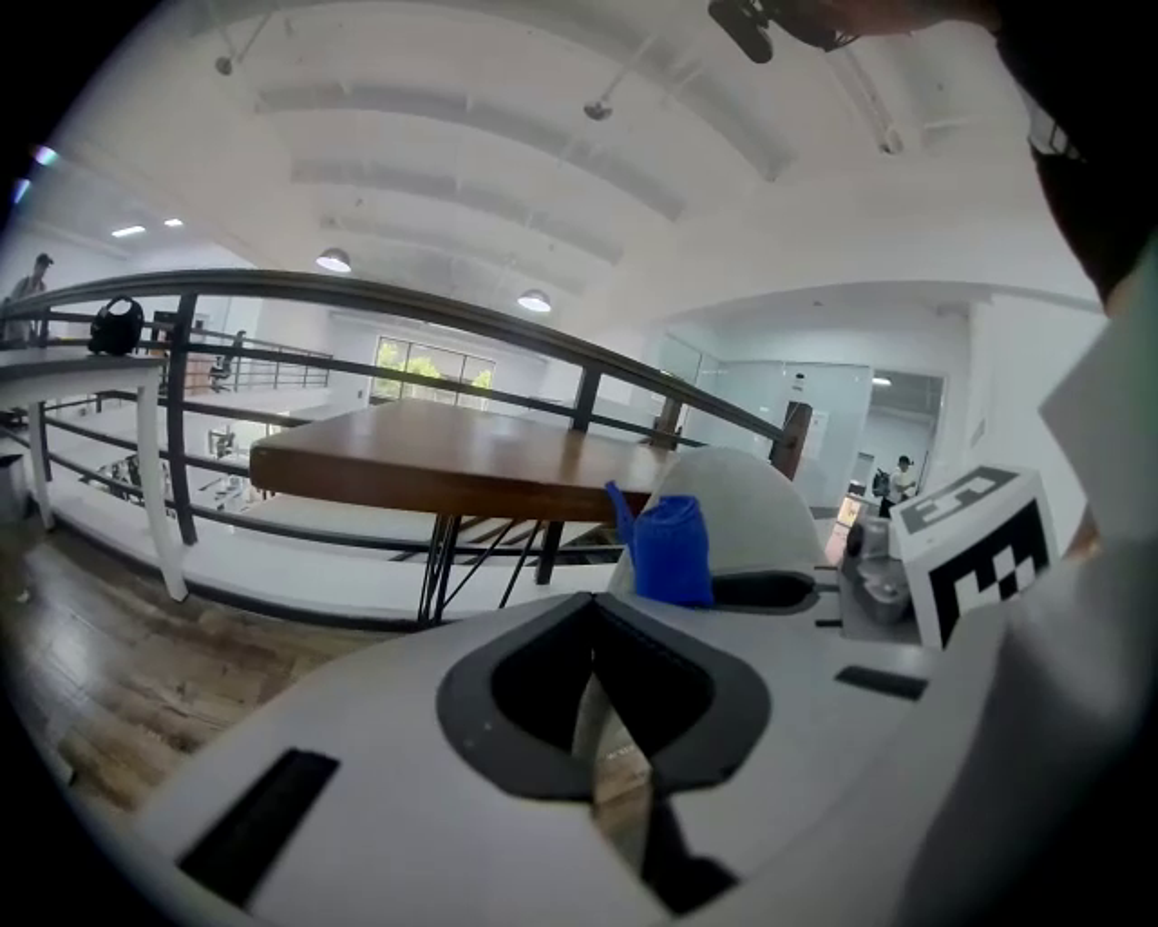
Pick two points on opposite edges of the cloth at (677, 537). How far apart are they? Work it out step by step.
True size: about 4.4 cm
Edges: (628, 552), (706, 530)
Apparent size = sqrt((706 - 628)^2 + (552 - 530)^2) = 81 px
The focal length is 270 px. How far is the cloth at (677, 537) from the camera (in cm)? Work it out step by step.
Distance = focal length * true size / apparent size = 270 * 4.4 / 81 = 14.7 cm
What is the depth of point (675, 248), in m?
2.82
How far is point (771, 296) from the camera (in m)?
1.81
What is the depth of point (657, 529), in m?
0.14
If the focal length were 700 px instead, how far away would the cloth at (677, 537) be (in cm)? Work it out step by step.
Distance = focal length * true size / apparent size = 700 * 4.4 / 81 = 38.0 cm
